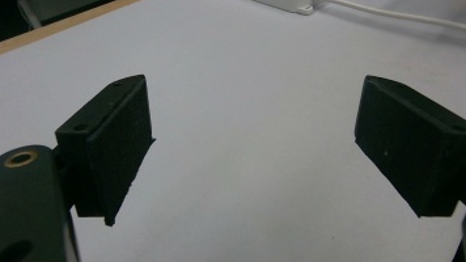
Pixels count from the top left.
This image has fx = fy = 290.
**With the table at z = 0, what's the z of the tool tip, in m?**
0.103 meters

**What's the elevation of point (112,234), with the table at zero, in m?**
0.000 meters

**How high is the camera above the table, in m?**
0.179 meters

